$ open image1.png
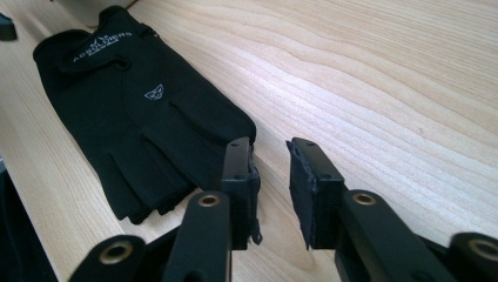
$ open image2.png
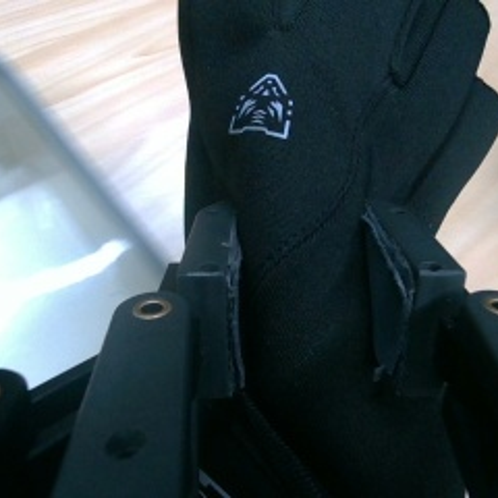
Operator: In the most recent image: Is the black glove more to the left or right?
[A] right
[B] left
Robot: [A]
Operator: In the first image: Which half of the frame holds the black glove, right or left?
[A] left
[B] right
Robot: [A]
